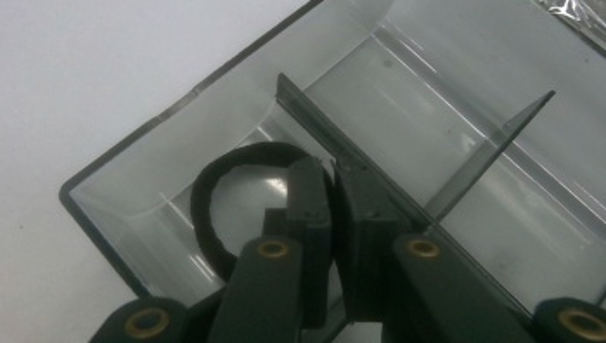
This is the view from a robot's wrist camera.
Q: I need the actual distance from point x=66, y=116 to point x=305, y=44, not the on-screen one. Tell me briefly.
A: Straight-line distance, point x=66, y=116 to point x=305, y=44: 8.8 centimetres.
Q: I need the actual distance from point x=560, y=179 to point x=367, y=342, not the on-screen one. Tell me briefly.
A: Straight-line distance, point x=560, y=179 to point x=367, y=342: 8.7 centimetres.
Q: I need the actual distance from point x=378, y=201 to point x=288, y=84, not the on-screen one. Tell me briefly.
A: Straight-line distance, point x=378, y=201 to point x=288, y=84: 5.1 centimetres.
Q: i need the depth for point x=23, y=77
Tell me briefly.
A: Point x=23, y=77 sits 13.1 centimetres from the camera.
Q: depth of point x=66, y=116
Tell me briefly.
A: The picture puts point x=66, y=116 at a depth of 12.8 centimetres.
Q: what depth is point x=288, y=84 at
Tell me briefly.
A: Point x=288, y=84 sits 11.3 centimetres from the camera.
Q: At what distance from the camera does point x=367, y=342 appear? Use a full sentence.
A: The estimated depth of point x=367, y=342 from the camera is 11.6 centimetres.
